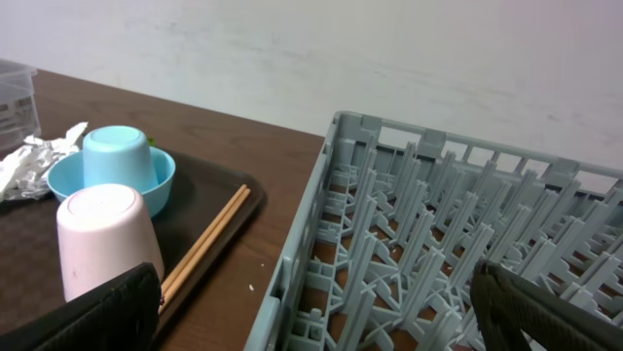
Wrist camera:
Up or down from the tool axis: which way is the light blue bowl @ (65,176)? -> down
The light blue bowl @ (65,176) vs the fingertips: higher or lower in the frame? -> higher
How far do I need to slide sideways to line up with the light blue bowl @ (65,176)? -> 247 millimetres left
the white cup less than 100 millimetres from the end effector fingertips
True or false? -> false
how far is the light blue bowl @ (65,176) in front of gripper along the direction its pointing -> 212 millimetres
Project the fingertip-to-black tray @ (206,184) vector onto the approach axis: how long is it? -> 299 millimetres
